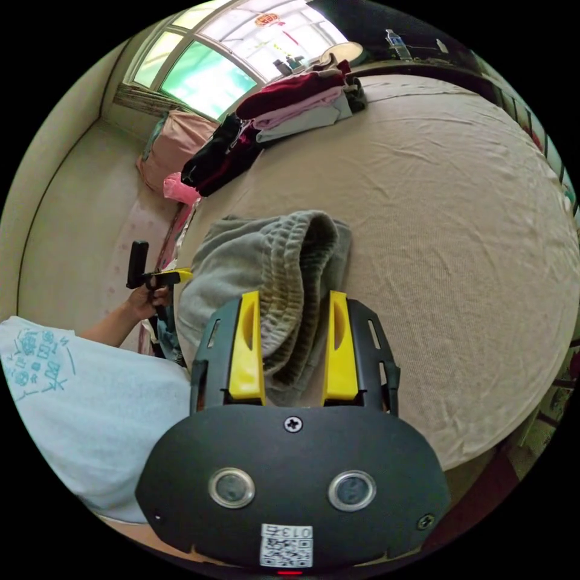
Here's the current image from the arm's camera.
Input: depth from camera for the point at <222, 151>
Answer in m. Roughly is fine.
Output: 0.49m
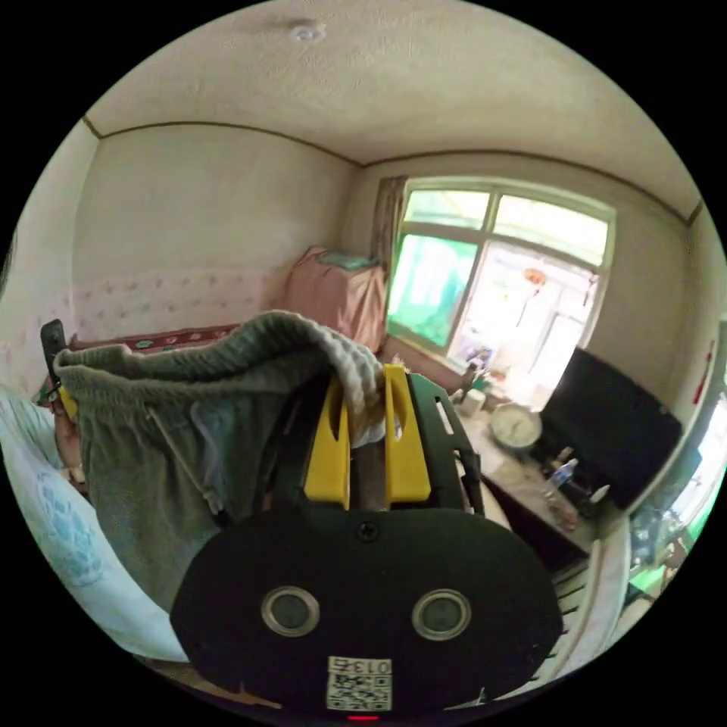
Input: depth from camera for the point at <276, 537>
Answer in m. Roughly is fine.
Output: 0.04m
